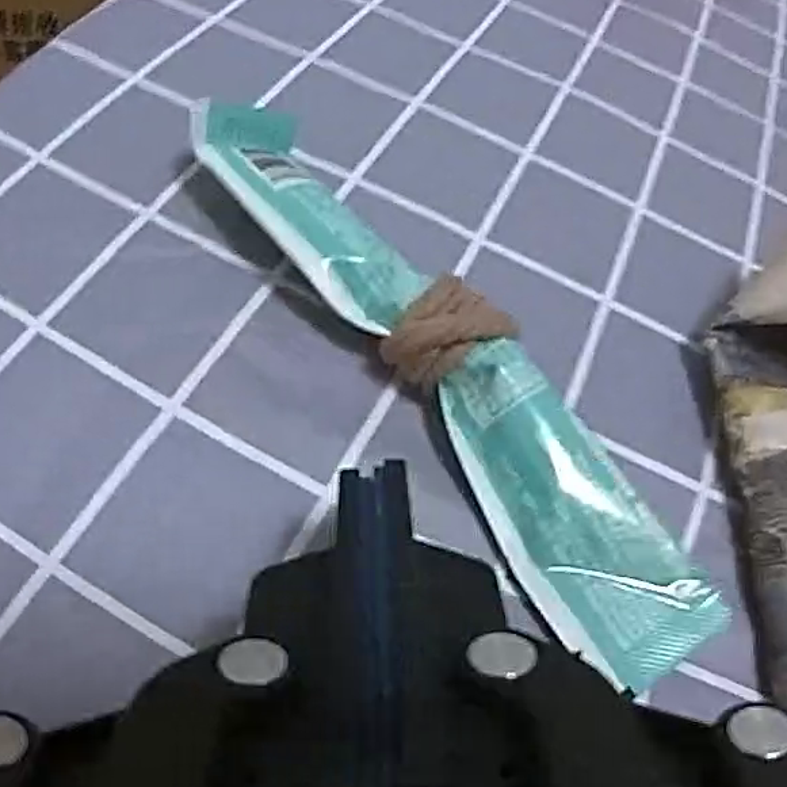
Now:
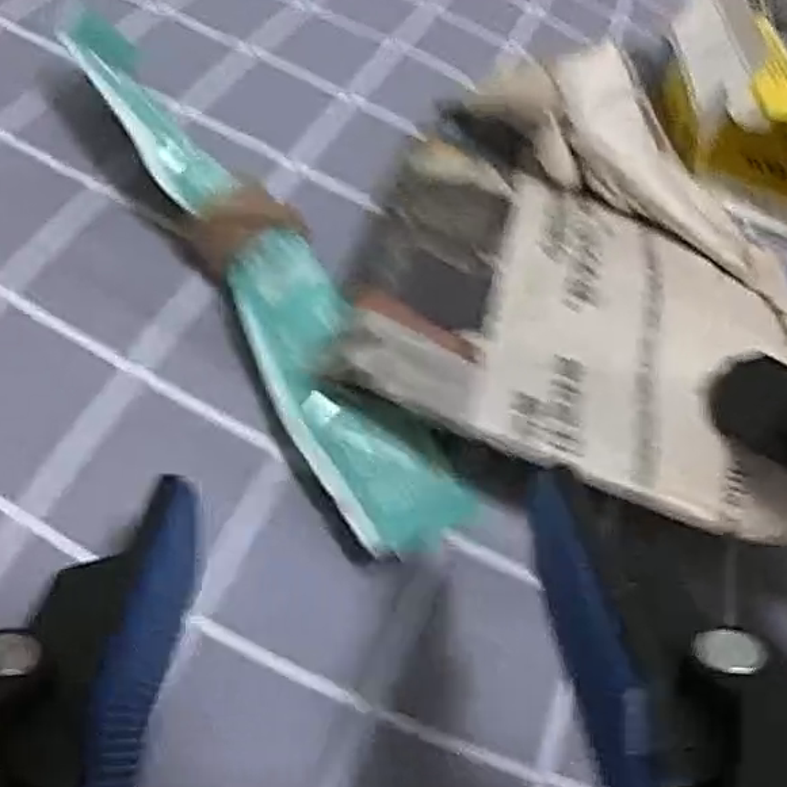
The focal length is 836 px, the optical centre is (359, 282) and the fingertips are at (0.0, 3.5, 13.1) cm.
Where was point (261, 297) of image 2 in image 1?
[474, 420]
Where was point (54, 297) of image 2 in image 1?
[225, 409]
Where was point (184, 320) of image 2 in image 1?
[378, 435]
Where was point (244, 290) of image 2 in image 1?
[454, 414]
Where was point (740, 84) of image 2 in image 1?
out of view
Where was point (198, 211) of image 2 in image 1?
[391, 332]
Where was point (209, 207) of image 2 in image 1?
[402, 326]
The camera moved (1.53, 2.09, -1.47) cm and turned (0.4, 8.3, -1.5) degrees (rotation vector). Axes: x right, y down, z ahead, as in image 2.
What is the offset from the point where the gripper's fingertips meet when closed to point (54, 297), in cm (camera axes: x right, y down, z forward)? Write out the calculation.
Same point in image 1: (225, 409)
Lens distortion: small
Without the rotation = (225, 409) rotated by (-0.4, -8.3, 1.5) degrees = (93, 414)
Parallax in y = 414 - 297 = 117 px
Pixels from centre = 414 - 282 = 132 px
Depth = (focal length · move down - pixels from centre · move ahead) / parallax = (836 · 2.09 - 132 · (-1.47)) / 117 = (1747.24 - (-194.04)) / 117 = 1941.28 / 117 = 16.6 cm
Right of the camera ≈ -6.4 cm
Down from the camera ≈ 0.3 cm
From the fingertips = (right, down, depth) - fingertips = (-6.4, 0.3, 16.6) - (0.0, 3.5, 13.1) = (-6.4, -3.2, 3.5) cm
Between the fingers? no
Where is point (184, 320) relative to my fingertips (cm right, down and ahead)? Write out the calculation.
Same point in image 1: (378, 435)
Lens distortion: small
Without the rotation = (378, 435) rotated by (-0.4, -8.3, 1.5) degrees = (252, 441)
Parallax in y = 441 - 320 = 121 px
Pixels from centre = 441 - 282 = 159 px
Depth = (focal length · move down - pixels from centre · move ahead) / parallax = (836 · 2.09 - 159 · (-1.47)) / 121 = (1747.24 - (-233.73)) / 121 = 1980.97 / 121 = 16.4 cm
Right of the camera = (x - centre x) · depth / focal length = (184 - 359) · 16.4 / 836 = -3.4 cm
Down from the camera = (y - centre y) · depth / focal length = (320 - 282) · 16.4 / 836 = 0.7 cm
From the fingertips = (right, down, depth) - fingertips = (-3.4, 0.7, 16.4) - (0.0, 3.5, 13.1) = (-3.4, -2.8, 3.3) cm
Between the fingers? no
